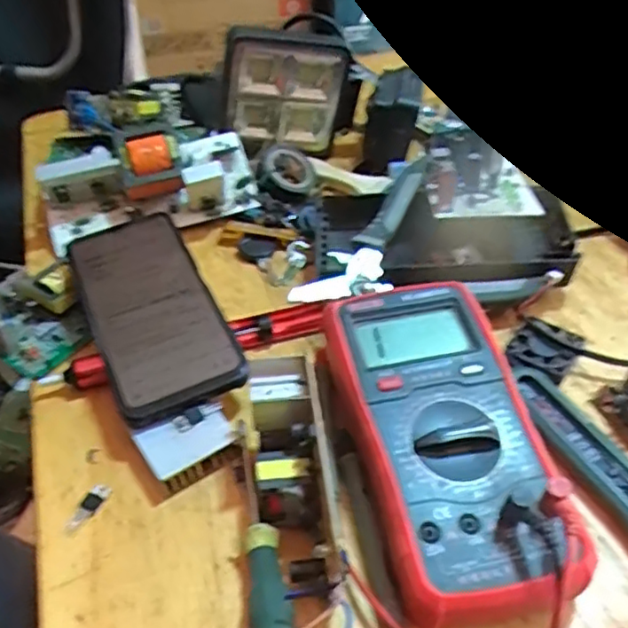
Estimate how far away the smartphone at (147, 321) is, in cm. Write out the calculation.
Edges: (122, 224), (192, 406)
Physical span across the line of sight ≈ 12.4 cm
Span in the image = √((192 - 122)² + (406 - 224)²) = 195 px
Focal length ≈ 650 px
Distance = focal length · physical span / span in the image = 650 · 12.4 / 195 = 41.3 cm
